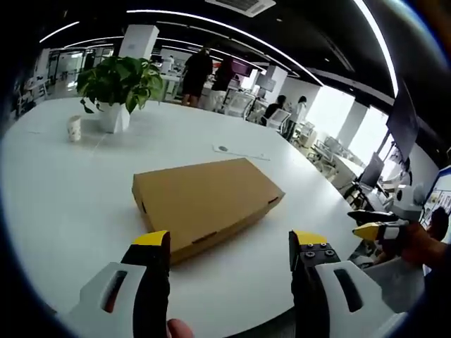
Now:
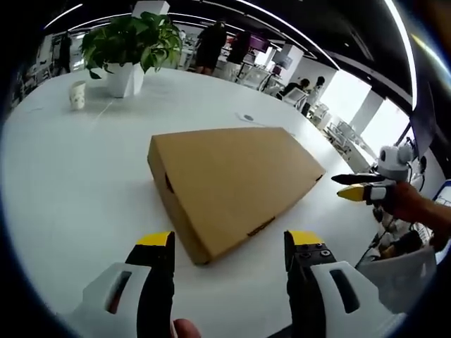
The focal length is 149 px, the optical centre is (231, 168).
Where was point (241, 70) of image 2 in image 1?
[226, 95]
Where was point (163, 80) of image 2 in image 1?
[149, 115]
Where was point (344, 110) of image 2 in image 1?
[330, 125]
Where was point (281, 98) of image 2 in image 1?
[266, 121]
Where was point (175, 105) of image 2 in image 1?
[158, 141]
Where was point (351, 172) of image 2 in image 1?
[332, 187]
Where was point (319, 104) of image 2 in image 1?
[305, 123]
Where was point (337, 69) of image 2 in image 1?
[321, 85]
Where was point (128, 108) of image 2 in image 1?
[118, 143]
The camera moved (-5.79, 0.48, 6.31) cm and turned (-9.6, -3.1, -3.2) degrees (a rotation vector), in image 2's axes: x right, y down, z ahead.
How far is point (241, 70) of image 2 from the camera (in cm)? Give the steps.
Match in image 1: (226, 95)
Lens distortion: too large to triangulate
Depth ≈ 279.0 cm
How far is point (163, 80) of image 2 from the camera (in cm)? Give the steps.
Match in image 1: (149, 115)
Lens distortion: too large to triangulate
Depth ≈ 56.8 cm
